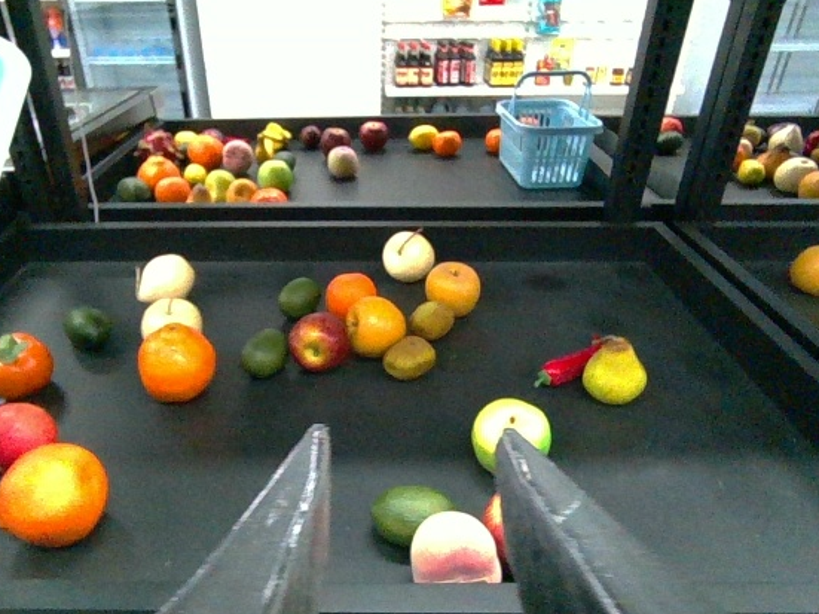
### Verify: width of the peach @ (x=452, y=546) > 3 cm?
Yep.

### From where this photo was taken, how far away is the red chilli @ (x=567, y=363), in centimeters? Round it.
Approximately 79 cm.

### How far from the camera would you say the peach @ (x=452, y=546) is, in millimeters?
Approximately 498 mm.

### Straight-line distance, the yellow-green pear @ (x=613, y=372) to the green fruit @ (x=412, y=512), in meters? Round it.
Approximately 0.34 m.

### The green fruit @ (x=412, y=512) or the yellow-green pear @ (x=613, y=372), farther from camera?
The yellow-green pear.

